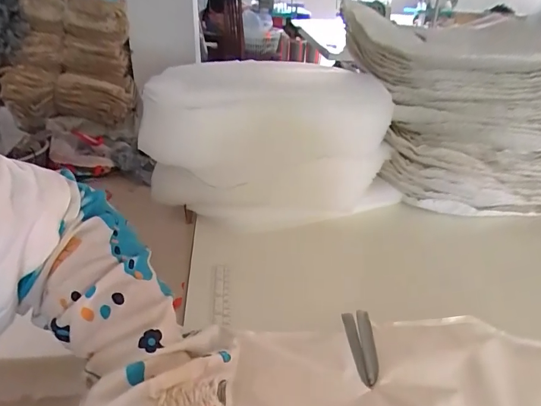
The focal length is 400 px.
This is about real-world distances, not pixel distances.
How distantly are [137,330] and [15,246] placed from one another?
95mm

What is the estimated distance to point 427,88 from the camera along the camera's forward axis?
482 mm

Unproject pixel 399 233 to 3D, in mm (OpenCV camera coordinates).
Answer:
(188, 45, 591)

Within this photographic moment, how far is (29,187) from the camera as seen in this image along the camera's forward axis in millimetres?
284

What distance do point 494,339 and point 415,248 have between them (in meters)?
0.283

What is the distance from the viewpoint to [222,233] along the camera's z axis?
536 mm

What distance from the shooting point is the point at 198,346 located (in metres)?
0.277

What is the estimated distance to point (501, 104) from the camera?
0.493m

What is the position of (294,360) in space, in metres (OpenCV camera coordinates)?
(0.018, 0.121, 0.310)

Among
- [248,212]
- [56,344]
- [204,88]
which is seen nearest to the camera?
[204,88]

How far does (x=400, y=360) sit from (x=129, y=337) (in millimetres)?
201

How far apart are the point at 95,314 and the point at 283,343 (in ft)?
0.473

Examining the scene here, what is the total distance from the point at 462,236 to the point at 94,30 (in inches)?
91.21

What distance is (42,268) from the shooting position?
293 mm

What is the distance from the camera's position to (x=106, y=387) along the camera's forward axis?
9.24 inches

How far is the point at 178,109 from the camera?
1.425 feet

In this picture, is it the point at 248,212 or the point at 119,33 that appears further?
the point at 119,33

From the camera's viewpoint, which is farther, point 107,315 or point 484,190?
point 484,190

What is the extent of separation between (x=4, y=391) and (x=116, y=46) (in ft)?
7.053

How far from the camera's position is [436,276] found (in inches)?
24.29

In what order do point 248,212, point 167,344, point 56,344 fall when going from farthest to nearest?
1. point 56,344
2. point 248,212
3. point 167,344

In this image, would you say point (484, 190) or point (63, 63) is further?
point (63, 63)

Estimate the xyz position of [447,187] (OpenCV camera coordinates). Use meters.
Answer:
(0.223, -0.019, 0.510)
